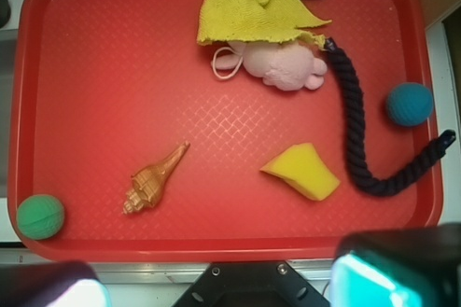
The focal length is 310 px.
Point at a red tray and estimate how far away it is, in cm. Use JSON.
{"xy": [109, 54], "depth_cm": 30.2}
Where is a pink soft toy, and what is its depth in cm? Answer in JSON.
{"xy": [286, 66], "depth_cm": 27.7}
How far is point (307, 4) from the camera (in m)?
0.309
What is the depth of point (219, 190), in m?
0.290
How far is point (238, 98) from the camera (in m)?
0.299
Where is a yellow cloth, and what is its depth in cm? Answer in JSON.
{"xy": [252, 4], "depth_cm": 28.0}
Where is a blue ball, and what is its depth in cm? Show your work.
Position in the image: (407, 103)
Endpoints: (386, 104), (433, 104)
Apparent size = 433 - 386 = 47 px
True size: about 4.2 cm
Distance from the camera = focal length * true size / apparent size = 310 * 4.2 / 47 = 27.7 cm
